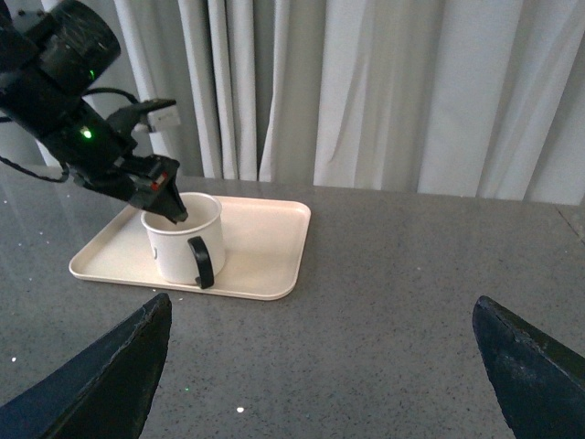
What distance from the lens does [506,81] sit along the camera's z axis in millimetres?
518

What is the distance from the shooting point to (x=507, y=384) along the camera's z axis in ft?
0.280

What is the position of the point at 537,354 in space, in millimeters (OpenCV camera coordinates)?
(52, 28, 76)

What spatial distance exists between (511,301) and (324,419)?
0.272 metres

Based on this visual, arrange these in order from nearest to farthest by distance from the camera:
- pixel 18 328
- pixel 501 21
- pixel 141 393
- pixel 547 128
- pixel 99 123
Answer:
pixel 141 393 → pixel 99 123 → pixel 18 328 → pixel 501 21 → pixel 547 128

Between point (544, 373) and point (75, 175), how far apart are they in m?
0.390

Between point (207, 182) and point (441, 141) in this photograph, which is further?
point (207, 182)

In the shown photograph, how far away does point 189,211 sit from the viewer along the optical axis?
1.612ft

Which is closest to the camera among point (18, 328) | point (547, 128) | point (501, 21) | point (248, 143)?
point (18, 328)

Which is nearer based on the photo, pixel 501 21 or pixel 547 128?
pixel 501 21

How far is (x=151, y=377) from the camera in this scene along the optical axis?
0.285 feet

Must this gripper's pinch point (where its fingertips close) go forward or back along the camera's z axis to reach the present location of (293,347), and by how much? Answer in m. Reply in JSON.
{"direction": "forward", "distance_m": 0.277}

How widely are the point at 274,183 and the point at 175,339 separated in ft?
1.277

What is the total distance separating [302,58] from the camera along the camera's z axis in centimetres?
57.8

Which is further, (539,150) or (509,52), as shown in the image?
(539,150)

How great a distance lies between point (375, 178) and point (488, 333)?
0.588 metres

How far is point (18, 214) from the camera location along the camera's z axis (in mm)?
617

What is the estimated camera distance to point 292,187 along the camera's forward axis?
69.2 centimetres

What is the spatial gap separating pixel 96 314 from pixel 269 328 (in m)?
0.203

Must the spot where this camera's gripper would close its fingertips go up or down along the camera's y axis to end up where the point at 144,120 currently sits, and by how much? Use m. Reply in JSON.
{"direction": "up", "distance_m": 0.128}

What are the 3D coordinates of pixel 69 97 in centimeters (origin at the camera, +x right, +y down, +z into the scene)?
(-18.9, -10.7, 30.6)

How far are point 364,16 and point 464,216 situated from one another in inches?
13.59

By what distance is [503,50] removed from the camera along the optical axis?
489 millimetres

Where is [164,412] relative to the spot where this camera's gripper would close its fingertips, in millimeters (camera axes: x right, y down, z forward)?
(-122, 144, 220)

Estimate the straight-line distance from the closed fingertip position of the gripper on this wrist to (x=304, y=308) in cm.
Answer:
33.3

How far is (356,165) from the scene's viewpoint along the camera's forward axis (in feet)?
2.110

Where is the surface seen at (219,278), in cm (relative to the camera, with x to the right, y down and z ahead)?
(-9.4, 7.0, 46.9)
